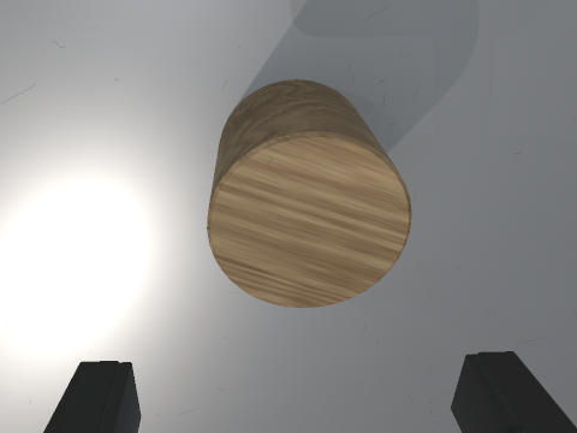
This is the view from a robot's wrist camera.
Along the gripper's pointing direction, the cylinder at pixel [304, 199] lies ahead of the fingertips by 56mm.
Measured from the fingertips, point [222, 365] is 170mm away.
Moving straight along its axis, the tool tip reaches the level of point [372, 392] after 119mm.
